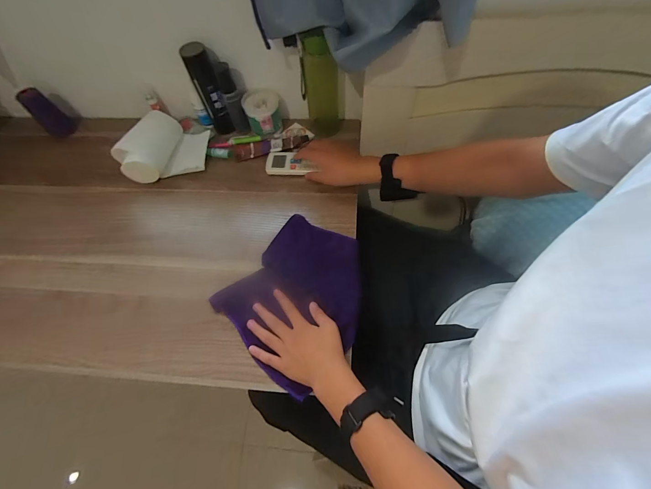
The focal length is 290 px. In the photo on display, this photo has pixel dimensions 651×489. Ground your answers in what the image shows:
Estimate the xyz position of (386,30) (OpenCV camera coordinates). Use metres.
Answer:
(0.083, -0.292, 0.402)

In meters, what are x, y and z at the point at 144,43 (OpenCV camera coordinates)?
(-0.439, -0.487, 0.711)

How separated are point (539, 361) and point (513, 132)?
1.723ft

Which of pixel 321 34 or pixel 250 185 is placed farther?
pixel 250 185

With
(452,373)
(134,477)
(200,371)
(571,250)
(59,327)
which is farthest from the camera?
(134,477)

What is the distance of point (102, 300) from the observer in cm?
53.6

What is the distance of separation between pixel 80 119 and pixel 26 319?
0.50 m

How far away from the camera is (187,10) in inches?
26.56

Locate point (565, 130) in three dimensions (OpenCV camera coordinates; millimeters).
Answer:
(267, -127, 327)

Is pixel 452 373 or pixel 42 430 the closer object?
pixel 452 373

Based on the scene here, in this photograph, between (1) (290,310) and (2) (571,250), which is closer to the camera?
(2) (571,250)

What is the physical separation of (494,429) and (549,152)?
0.30 meters

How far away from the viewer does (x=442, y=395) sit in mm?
364

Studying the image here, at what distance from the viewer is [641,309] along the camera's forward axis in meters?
0.20

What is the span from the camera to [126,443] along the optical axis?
1.34 m

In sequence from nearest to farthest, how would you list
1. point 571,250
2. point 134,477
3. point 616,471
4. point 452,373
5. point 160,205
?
1. point 616,471
2. point 571,250
3. point 452,373
4. point 160,205
5. point 134,477

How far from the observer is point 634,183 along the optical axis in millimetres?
235

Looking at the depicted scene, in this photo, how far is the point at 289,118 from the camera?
740 mm

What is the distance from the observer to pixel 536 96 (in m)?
0.55

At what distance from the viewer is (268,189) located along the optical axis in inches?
25.03

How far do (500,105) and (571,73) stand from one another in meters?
0.11

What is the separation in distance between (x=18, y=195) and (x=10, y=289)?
9.67 inches

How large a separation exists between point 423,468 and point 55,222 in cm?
79.4
